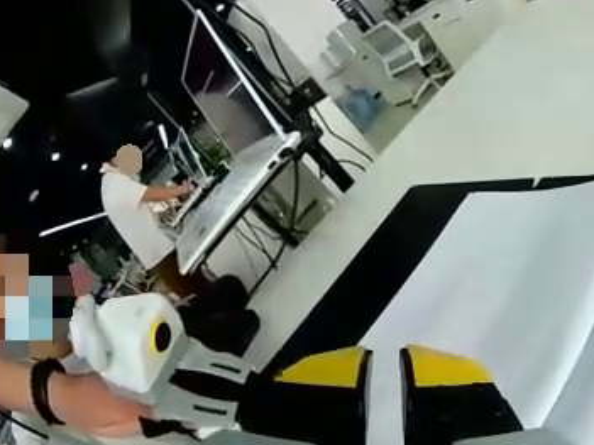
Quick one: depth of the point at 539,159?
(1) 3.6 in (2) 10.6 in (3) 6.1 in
(2)
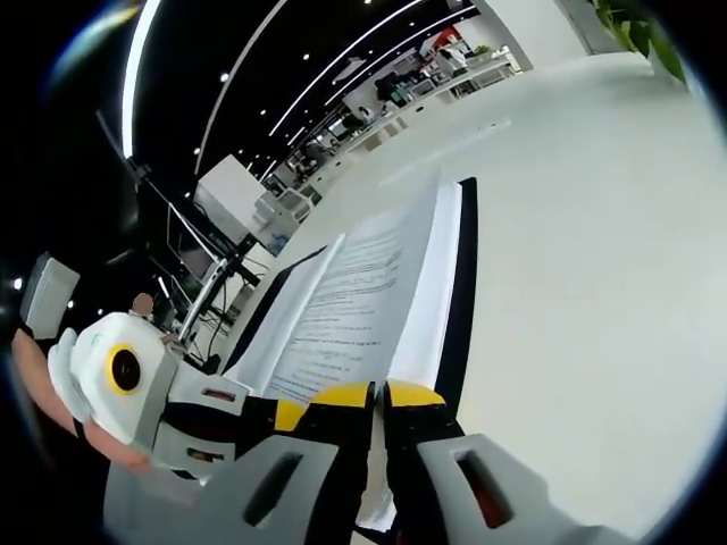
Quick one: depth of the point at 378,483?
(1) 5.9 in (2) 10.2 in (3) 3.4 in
(3)
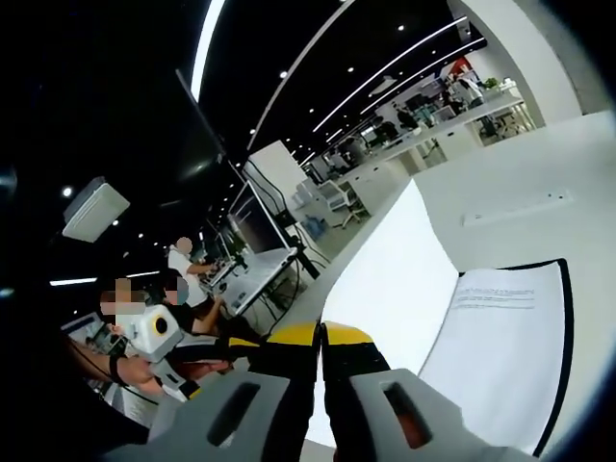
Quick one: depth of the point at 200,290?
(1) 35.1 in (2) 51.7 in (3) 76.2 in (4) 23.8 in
(3)
